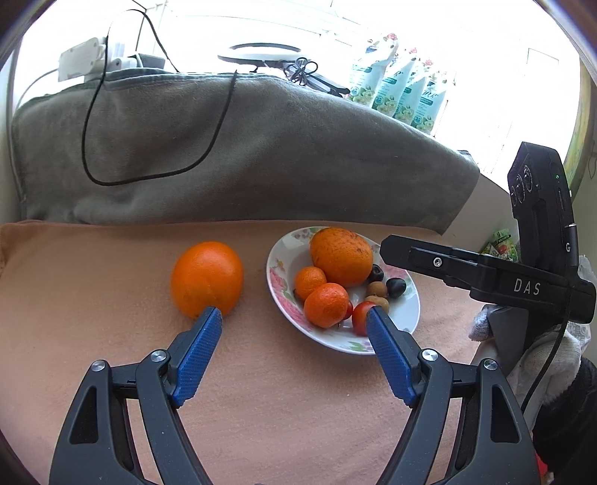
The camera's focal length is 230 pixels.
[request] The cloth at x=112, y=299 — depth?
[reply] Roughly 17.5 cm from the viewpoint.
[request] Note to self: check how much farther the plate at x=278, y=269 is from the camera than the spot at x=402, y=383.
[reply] The gap is 17.0 cm.
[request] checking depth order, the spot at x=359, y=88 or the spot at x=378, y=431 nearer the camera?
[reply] Going with the spot at x=378, y=431.
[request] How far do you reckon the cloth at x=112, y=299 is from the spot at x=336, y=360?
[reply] Close to 23.1 cm.
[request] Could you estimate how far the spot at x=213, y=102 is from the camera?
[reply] Maybe 19.0 cm.
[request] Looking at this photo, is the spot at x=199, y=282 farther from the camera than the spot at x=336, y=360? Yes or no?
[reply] No
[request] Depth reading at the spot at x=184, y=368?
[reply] Roughly 6.7 cm.
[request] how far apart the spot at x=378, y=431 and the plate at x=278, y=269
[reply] The distance is about 18.8 cm.
